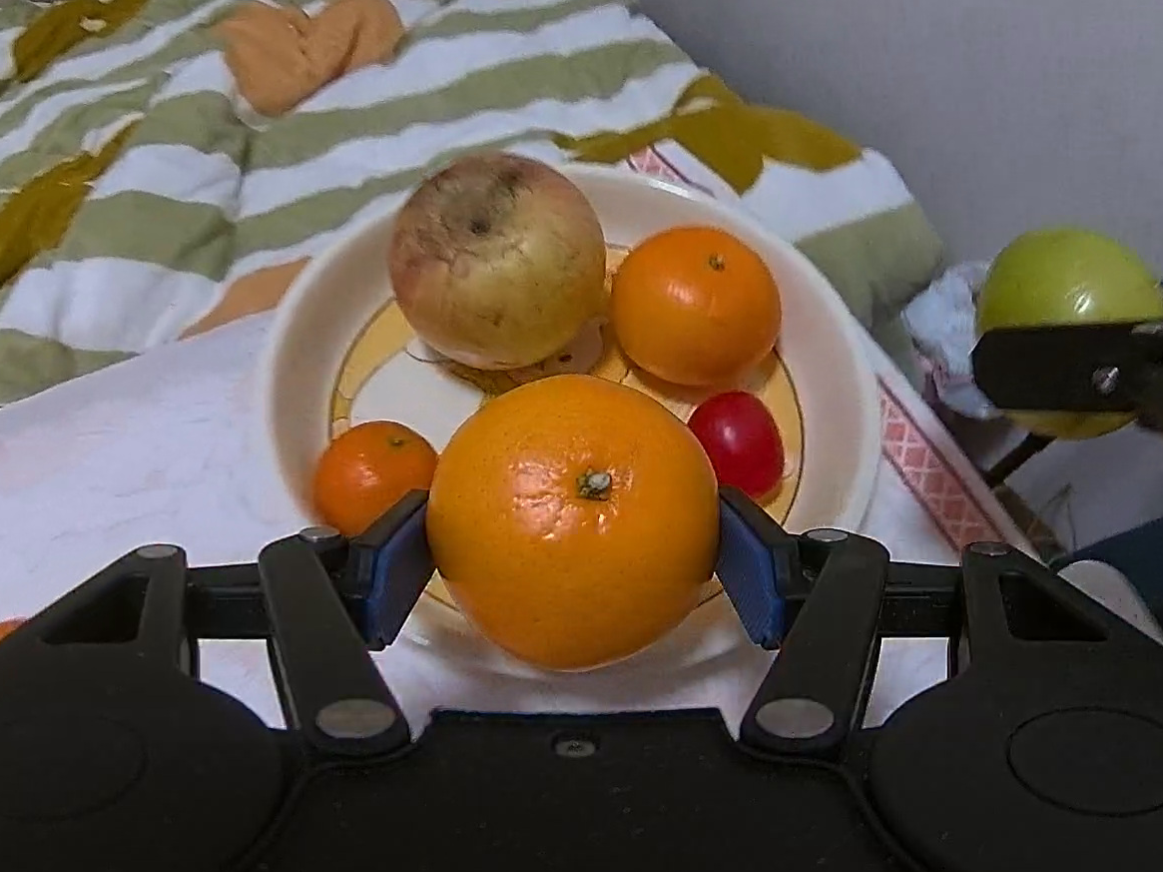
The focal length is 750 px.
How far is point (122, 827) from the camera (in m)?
0.040
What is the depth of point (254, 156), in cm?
65.0
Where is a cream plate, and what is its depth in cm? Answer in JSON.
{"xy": [341, 363], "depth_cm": 25.3}
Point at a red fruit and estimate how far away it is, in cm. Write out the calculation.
Location: (741, 439)
Endpoints: (716, 396), (768, 491)
Span in pixels = √((768 - 716)² + (491 - 396)²) = 108 px
Physical span ≈ 3.4 cm
Depth = focal length · physical span / span in pixels = 750 · 3.4 / 108 = 23.6 cm
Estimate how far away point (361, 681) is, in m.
0.068
